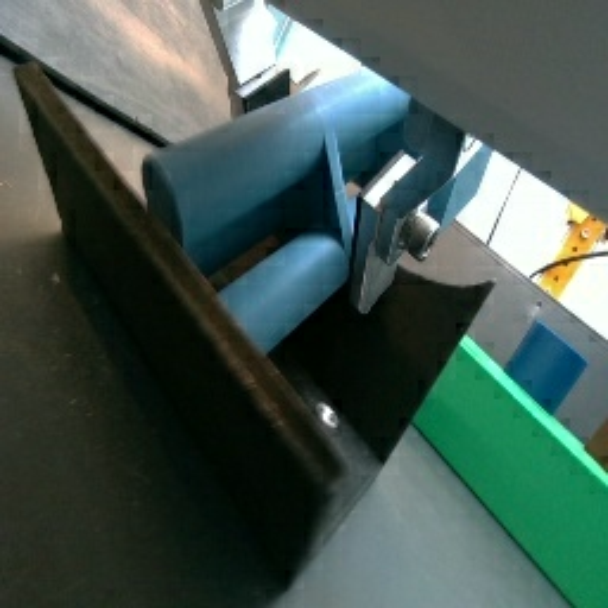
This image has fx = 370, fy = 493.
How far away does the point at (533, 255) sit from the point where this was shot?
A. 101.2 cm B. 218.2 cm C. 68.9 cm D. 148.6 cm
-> D
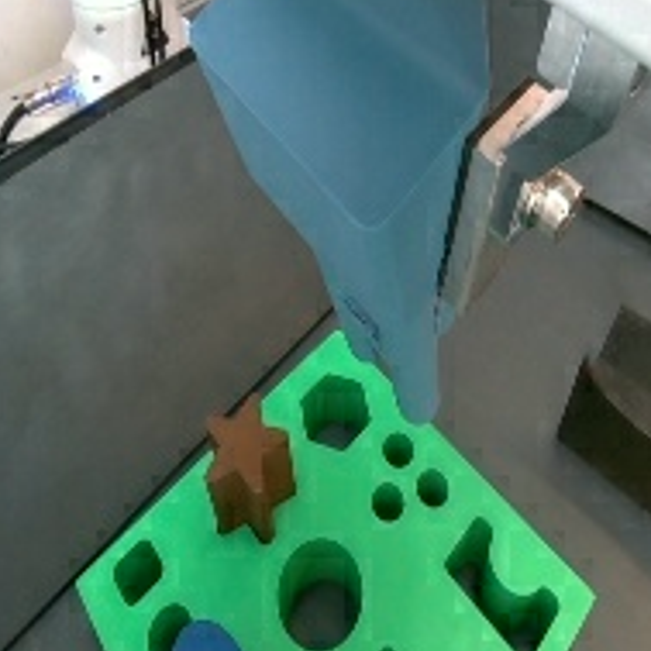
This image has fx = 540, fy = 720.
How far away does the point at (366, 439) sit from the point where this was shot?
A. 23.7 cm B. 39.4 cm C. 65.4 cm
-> B
